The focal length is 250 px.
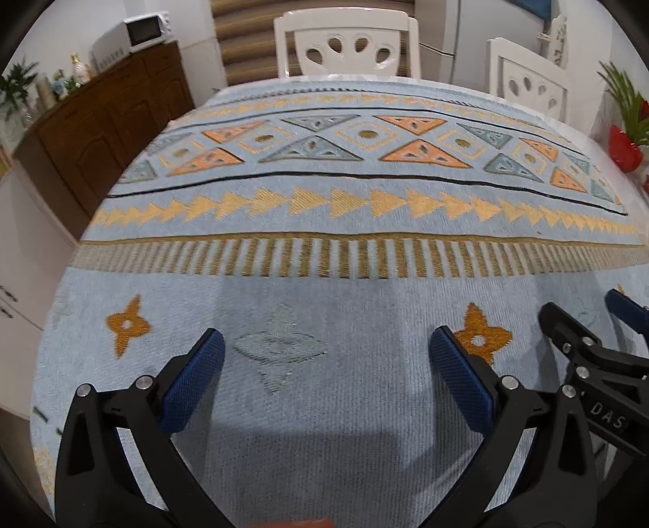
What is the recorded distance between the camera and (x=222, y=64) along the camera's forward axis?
1232 mm

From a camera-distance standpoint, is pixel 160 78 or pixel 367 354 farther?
pixel 160 78

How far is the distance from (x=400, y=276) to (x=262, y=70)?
1817mm

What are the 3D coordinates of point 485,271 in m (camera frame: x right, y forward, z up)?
(0.097, 0.128, -0.007)

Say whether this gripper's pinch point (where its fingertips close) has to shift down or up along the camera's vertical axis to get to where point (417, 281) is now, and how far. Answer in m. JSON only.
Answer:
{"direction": "up", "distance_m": 0.024}

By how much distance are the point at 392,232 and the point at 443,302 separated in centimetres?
5.2

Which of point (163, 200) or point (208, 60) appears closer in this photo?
point (163, 200)

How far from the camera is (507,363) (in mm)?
96

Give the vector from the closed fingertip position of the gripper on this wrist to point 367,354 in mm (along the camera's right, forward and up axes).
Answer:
(20, -23, -8)

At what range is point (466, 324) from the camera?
0.366 feet

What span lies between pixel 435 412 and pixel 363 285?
0.073 m

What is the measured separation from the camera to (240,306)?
12.3 centimetres

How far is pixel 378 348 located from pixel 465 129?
0.847ft

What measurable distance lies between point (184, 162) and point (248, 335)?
0.641 feet

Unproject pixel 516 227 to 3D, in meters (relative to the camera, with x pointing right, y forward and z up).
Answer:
(0.144, 0.146, 0.024)

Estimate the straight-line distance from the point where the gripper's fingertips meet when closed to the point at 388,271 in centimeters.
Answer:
4.5

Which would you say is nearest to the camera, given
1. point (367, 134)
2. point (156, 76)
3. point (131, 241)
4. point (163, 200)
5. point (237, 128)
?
point (131, 241)

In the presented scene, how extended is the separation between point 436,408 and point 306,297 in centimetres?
8.4

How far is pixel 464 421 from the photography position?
84 mm

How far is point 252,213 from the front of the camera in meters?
0.160

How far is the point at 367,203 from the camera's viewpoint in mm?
162

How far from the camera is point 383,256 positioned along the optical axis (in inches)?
5.42

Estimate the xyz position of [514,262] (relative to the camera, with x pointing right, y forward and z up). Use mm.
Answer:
(124, 129, -2)

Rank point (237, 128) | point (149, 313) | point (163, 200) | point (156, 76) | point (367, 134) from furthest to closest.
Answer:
1. point (156, 76)
2. point (237, 128)
3. point (367, 134)
4. point (163, 200)
5. point (149, 313)

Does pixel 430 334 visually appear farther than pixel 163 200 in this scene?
No

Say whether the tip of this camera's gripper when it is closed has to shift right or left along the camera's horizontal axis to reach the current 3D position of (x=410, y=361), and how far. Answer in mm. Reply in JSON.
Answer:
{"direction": "right", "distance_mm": 40}

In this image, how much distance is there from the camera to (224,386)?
0.325 ft
